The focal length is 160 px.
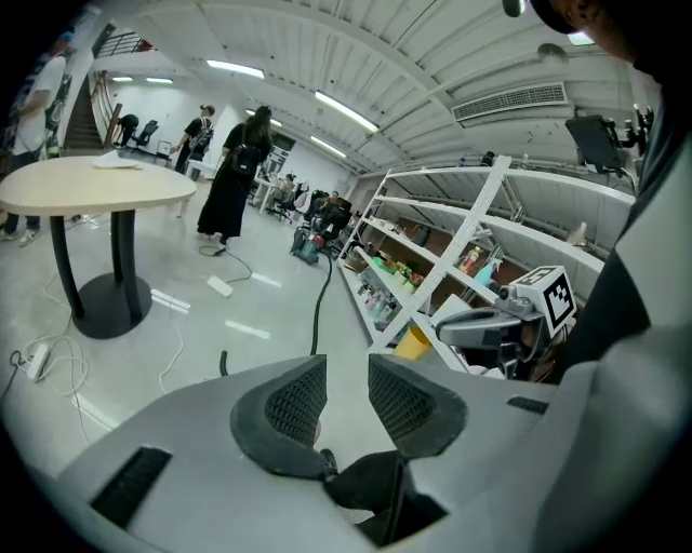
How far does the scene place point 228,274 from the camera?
4.339ft

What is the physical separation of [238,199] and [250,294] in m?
0.99

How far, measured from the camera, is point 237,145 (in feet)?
3.59

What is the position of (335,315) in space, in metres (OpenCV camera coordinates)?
(-0.116, 0.435, 1.718)

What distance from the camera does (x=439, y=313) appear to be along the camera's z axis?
3.340ft

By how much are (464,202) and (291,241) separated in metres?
2.89

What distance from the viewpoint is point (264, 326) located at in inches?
43.46

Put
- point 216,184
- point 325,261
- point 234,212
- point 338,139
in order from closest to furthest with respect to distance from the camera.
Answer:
point 216,184, point 234,212, point 325,261, point 338,139

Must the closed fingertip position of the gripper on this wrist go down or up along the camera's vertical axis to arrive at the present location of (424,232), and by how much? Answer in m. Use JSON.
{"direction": "up", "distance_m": 0.483}

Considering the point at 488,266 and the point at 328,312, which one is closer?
the point at 488,266

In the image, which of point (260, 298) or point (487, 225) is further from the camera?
point (260, 298)

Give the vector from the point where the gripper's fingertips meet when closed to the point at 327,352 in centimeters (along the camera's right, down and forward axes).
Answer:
(-16.1, 55.6, 110.1)

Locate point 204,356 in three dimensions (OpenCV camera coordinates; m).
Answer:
(-0.771, 0.446, 0.670)

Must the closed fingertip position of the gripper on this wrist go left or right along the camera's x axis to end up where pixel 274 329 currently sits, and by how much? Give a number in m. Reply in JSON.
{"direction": "left", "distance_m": 0.548}

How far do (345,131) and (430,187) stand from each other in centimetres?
328.5

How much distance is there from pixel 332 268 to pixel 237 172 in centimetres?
206.1

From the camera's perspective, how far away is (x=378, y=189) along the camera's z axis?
8.491 ft

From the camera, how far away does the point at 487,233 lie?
40.46 inches

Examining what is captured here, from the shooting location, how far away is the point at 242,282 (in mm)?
1355

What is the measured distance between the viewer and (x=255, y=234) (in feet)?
7.95

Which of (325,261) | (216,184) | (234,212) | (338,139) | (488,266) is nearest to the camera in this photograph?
(488,266)

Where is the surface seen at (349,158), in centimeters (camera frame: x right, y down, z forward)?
(10.9, -394.8, 480.3)

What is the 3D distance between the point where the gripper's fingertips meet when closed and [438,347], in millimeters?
1073

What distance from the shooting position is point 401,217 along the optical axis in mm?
2842

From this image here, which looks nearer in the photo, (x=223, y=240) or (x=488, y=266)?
(x=488, y=266)

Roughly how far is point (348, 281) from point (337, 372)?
4.548ft

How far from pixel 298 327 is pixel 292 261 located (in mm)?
1254
